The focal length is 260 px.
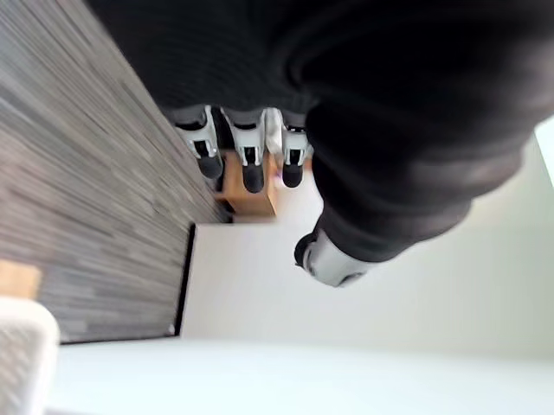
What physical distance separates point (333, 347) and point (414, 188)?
1.395 meters

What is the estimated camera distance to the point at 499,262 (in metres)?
1.358

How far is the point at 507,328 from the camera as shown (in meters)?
1.228

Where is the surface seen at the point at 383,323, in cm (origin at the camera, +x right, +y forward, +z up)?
(49.1, 130.3, -53.7)

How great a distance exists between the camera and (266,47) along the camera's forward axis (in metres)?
0.061

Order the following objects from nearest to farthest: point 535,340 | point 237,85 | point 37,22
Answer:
point 237,85
point 37,22
point 535,340

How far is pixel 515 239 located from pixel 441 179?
1.784m

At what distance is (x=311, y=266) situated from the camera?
16.0 cm

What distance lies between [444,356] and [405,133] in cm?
150.2

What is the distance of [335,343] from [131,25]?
143.2 centimetres

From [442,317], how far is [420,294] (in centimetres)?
13.8

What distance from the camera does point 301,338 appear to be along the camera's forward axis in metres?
1.328

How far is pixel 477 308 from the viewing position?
128.3 centimetres

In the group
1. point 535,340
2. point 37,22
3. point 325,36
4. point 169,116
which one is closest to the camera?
point 325,36

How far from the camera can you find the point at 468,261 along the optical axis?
4.541 feet

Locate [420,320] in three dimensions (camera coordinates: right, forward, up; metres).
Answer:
(0.664, 1.291, -0.514)

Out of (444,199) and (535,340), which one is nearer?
(444,199)

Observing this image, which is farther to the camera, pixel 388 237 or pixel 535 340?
pixel 535 340

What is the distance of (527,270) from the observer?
1.313 m

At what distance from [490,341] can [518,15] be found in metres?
1.612

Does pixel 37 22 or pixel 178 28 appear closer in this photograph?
pixel 178 28

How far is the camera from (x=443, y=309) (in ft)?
4.260

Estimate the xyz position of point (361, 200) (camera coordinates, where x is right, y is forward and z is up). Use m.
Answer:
(0.024, 0.084, 0.005)
